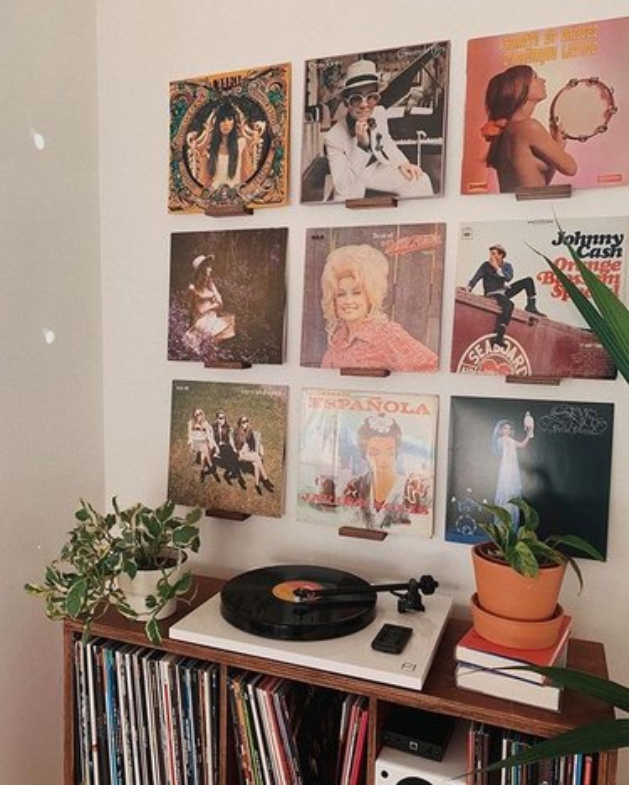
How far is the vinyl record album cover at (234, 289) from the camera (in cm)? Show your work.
Opposite edges: (224, 230), (224, 366)
Physical size ≈ 31.2 cm
Size in pixels = 366 - 230 = 136 px
Focal length ≈ 660 px
Distance = focal length × physical size / size in pixels = 660 × 31.2 / 136 = 151.4 cm
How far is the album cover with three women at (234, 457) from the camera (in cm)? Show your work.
Opposite edges: (228, 382), (228, 511)
Physical size ≈ 30.0 cm
Size in pixels = 511 - 382 = 129 px
Distance = focal length × physical size / size in pixels = 660 × 30.0 / 129 = 153.5 cm
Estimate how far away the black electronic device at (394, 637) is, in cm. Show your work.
Opposite edges: (373, 639), (410, 639)
Physical size ≈ 6.5 cm
Size in pixels = 410 - 373 = 37 px
Distance = focal length × physical size / size in pixels = 660 × 6.5 / 37 = 115.9 cm
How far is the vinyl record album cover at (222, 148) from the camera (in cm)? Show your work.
Opposite edges: (231, 71), (231, 214)
Physical size ≈ 32.4 cm
Size in pixels = 214 - 71 = 143 px
Distance = focal length × physical size / size in pixels = 660 × 32.4 / 143 = 149.5 cm
